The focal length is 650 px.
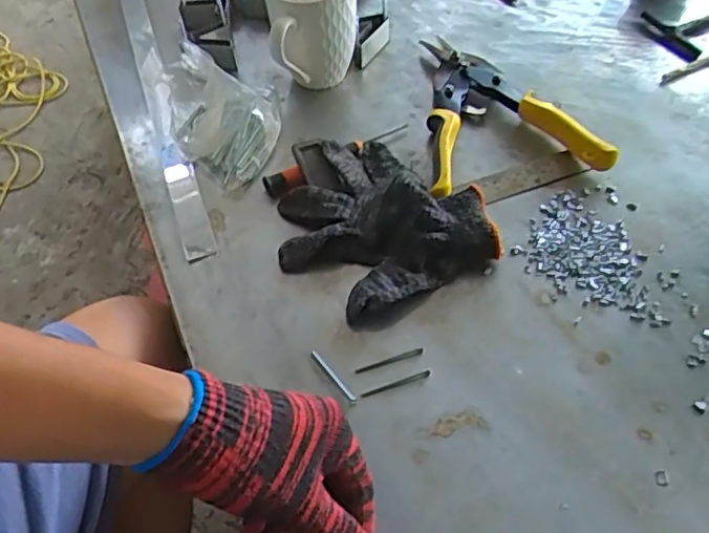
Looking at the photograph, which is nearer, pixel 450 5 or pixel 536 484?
pixel 536 484

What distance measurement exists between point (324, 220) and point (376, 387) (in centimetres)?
15.0

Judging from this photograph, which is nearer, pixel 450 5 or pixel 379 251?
pixel 379 251

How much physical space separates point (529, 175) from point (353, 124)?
0.171 m

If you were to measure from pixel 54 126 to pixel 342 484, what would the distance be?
1.817m

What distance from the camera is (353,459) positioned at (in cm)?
37.3

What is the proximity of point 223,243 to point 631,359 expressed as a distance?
1.065 feet

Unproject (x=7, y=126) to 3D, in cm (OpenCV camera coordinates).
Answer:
(-99.3, -40.1, 185.5)

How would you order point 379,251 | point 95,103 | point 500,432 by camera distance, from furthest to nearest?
1. point 95,103
2. point 379,251
3. point 500,432

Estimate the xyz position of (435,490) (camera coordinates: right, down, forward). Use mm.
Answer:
(51, 140, 405)

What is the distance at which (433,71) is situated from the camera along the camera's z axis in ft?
2.200

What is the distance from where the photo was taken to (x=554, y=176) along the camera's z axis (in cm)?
56.3

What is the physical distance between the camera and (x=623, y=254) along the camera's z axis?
506mm

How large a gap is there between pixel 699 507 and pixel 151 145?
0.520 m

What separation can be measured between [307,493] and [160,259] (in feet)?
0.870

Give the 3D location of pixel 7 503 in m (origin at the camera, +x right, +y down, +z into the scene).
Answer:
(-0.221, 0.151, 0.413)

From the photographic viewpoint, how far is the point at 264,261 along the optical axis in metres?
0.521

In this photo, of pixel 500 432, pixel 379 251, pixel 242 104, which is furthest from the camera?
pixel 242 104

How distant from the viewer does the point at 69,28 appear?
2103 millimetres

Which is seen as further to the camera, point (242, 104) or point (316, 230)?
point (242, 104)

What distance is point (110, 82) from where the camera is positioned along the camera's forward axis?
682mm

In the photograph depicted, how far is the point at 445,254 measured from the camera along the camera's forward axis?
499 mm

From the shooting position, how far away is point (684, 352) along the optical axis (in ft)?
1.486
